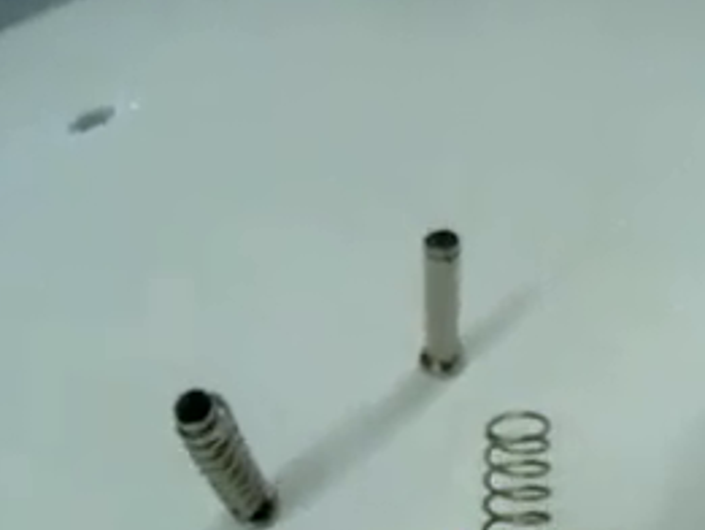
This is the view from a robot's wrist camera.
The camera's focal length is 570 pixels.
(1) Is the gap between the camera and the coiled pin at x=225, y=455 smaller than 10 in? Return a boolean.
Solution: True
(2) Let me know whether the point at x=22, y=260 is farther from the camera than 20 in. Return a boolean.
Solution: False
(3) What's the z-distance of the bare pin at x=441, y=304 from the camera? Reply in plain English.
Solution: The distance between the lens and the bare pin at x=441, y=304 is 7.2 in.
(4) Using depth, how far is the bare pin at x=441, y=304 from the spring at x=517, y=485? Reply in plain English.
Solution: The direct distance between the bare pin at x=441, y=304 and the spring at x=517, y=485 works out to 2.5 in.
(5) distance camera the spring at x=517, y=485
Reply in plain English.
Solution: The depth at the spring at x=517, y=485 is 6.6 in.
